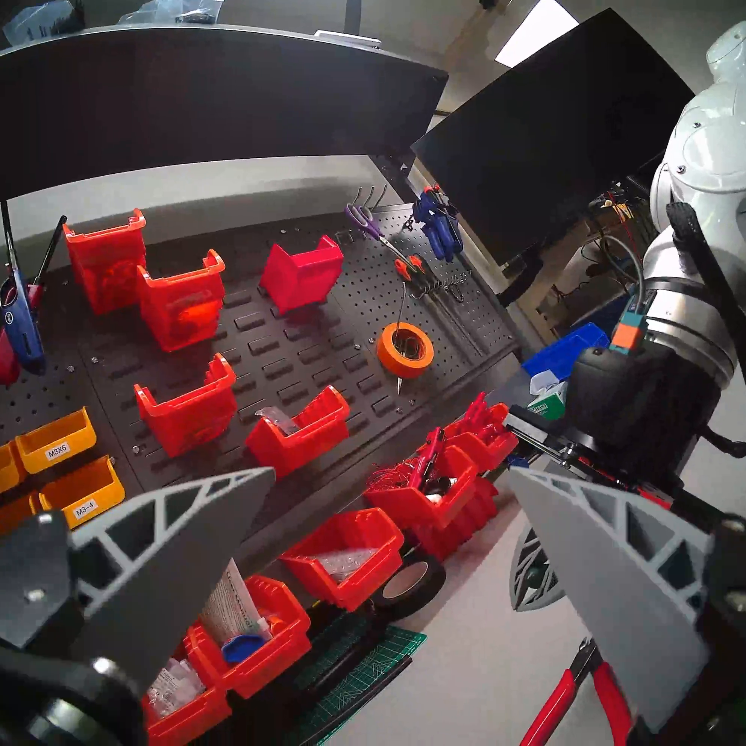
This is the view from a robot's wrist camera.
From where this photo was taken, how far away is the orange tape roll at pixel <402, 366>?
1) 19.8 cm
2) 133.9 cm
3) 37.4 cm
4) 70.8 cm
4) 70.8 cm
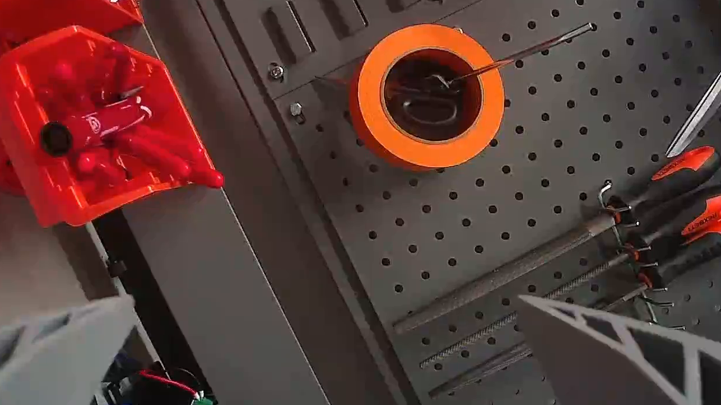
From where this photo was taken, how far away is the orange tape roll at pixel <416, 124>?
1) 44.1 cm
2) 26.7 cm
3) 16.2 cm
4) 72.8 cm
1) 44.1 cm
